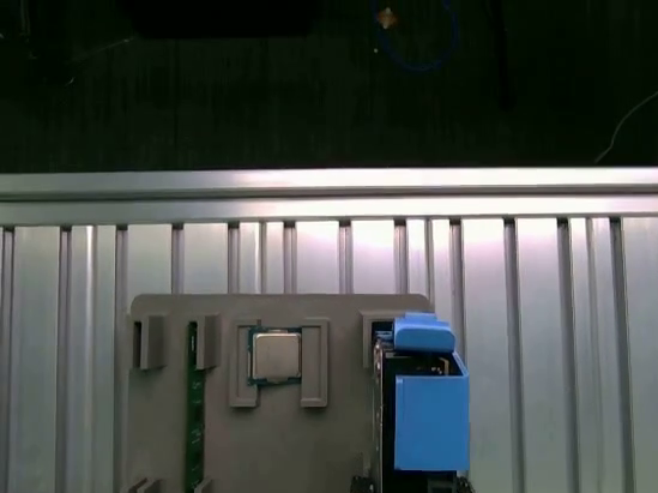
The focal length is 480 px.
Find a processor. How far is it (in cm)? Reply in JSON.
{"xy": [277, 353], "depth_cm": 31.5}
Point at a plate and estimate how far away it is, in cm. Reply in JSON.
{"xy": [313, 462], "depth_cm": 32.1}
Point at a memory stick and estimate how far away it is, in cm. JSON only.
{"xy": [192, 419], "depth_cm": 30.2}
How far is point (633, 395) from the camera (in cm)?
33.9
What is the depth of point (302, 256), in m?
0.336
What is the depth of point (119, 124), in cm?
113.1
